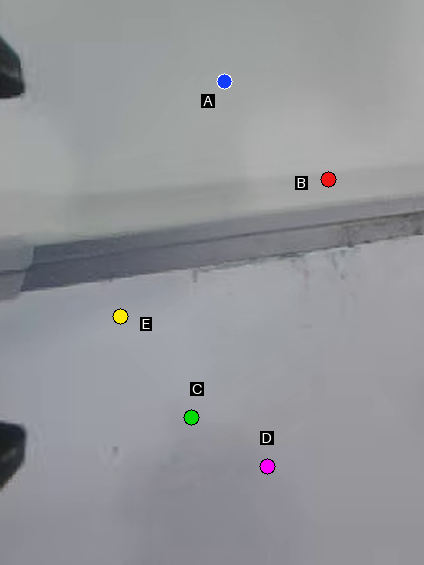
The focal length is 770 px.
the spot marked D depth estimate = 34 cm
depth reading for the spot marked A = 32 cm
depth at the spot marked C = 32 cm
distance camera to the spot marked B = 35 cm
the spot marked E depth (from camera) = 30 cm
